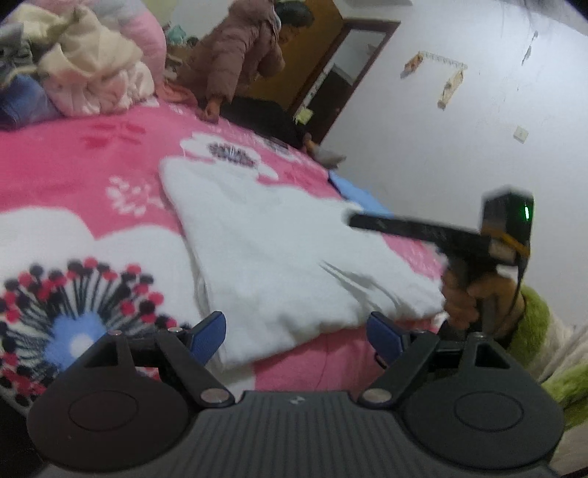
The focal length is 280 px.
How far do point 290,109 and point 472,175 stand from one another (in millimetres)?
2167

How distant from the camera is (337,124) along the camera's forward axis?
220.6 centimetres

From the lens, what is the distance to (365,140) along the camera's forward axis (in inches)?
77.68

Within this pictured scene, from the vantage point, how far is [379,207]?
3.076ft

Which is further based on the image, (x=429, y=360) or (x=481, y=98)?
(x=481, y=98)

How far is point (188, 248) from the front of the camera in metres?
0.221

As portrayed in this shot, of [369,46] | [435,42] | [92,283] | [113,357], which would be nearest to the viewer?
[113,357]

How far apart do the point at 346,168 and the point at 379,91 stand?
742 mm

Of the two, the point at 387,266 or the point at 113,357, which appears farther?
the point at 387,266

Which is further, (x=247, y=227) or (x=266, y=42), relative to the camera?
(x=266, y=42)

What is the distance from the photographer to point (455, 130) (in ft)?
4.760

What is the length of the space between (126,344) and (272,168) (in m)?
0.637

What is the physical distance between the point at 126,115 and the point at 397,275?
2.063ft

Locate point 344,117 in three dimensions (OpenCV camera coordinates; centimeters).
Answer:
(42.7, -116.6, 215.4)

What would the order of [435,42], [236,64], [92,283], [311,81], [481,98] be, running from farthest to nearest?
[311,81] > [435,42] > [481,98] > [236,64] > [92,283]

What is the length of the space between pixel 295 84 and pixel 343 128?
923 mm

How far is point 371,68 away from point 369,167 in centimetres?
99.7

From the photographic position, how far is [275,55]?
1010mm

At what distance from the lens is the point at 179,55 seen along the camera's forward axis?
1.550 metres

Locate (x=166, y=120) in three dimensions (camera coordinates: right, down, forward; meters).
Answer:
(-0.317, -0.323, 0.563)

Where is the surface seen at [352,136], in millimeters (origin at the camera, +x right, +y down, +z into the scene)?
(467, -948, 2077)

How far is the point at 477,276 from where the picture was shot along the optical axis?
0.226 meters

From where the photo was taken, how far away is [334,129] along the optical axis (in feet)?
7.337
